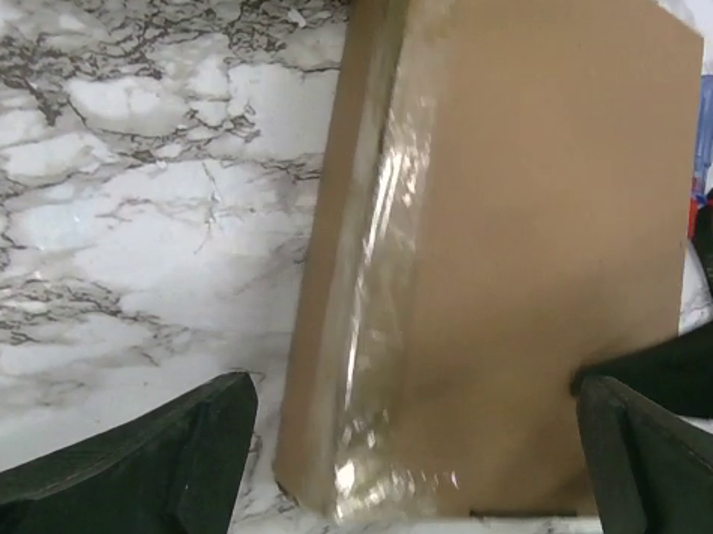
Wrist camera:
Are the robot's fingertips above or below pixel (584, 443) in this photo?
above
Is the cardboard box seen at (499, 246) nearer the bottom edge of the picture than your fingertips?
no
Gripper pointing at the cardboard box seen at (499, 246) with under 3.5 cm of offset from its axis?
no
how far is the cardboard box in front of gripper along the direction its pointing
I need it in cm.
about 9.6 cm
